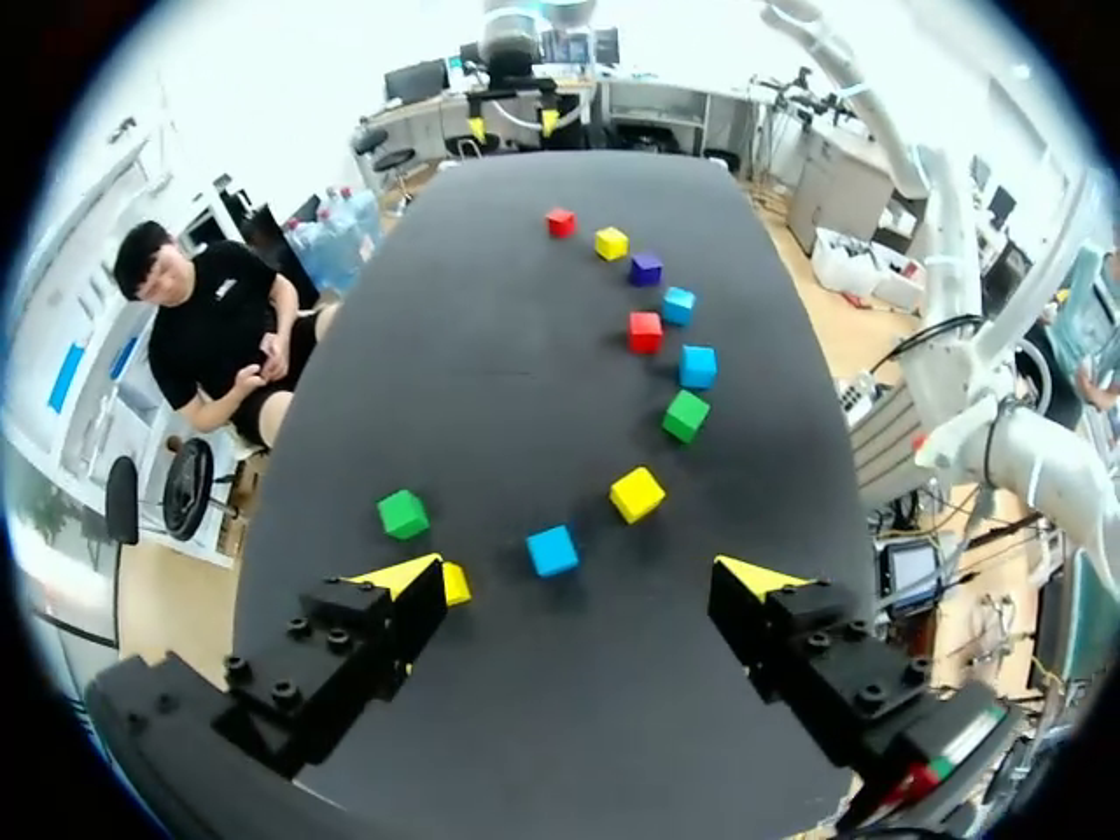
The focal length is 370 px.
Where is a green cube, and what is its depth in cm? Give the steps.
Position in the image: (686, 412)
Endpoints: (674, 435), (697, 396)
Size in the image = sqrt((697 - 674)^2 + (435 - 396)^2) = 45 px
True size: about 4.1 cm
Distance = focal length * true size / size in the image = 370 * 4.1 / 45 = 33.7 cm
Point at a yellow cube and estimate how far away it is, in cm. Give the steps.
Position in the image: (636, 494)
Endpoints: (618, 507), (655, 481)
Size in the image = sqrt((655 - 618)^2 + (507 - 481)^2) = 45 px
True size: about 3.6 cm
Distance = focal length * true size / size in the image = 370 * 3.6 / 45 = 29.6 cm
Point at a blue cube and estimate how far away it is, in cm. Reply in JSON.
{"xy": [553, 555], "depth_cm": 26.2}
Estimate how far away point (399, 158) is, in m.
1.748
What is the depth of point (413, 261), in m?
0.497
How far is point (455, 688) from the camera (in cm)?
23.5
